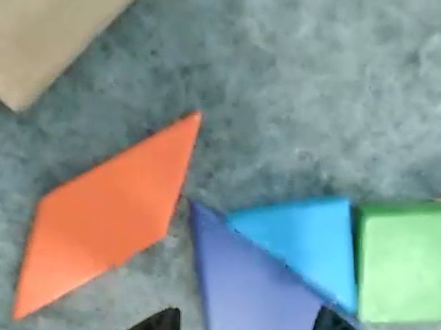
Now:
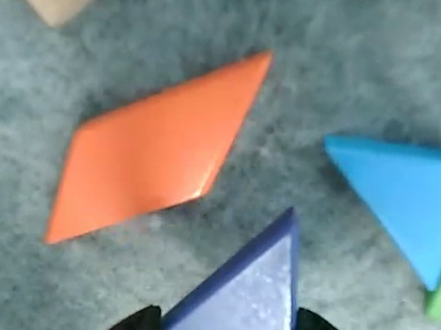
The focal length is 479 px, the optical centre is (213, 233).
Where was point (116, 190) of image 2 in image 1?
[84, 247]
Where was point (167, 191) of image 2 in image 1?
[132, 239]
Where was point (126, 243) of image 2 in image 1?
[92, 308]
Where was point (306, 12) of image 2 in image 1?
[221, 79]
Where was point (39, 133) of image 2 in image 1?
[0, 214]
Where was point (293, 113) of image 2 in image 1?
[225, 158]
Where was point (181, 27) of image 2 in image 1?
[124, 102]
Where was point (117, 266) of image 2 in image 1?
out of view
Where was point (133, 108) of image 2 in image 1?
[93, 169]
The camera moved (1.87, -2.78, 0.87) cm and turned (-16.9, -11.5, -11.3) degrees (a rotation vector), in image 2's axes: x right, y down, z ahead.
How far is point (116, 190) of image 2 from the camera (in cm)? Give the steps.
In image 1: (84, 247)
Lens distortion: small
Without the rotation = (84, 247) rotated by (16.9, 11.5, 11.3) degrees = (194, 88)
Parallax in y = 88 - 190 = -102 px
Pixels from centre = 88 - 233 = -145 px
Depth = (focal length * move down - pixels from centre * move ahead) / parallax = (479 * (-2.78) - (-145) * 0.87) / (-102) = (-1331.62 - (-126.15)) / (-102) = -1205.47 / (-102) = 11.8 cm
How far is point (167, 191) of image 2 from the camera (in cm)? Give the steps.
In image 1: (132, 239)
Lens distortion: small
Without the rotation = (132, 239) rotated by (16.9, 11.5, 11.3) degrees = (242, 88)
Parallax in y = 88 - 191 = -103 px
Pixels from centre = 88 - 233 = -145 px
Depth = (focal length * move down - pixels from centre * move ahead) / parallax = (479 * (-2.78) - (-145) * 0.87) / (-103) = (-1331.62 - (-126.15)) / (-103) = -1205.47 / (-103) = 11.7 cm
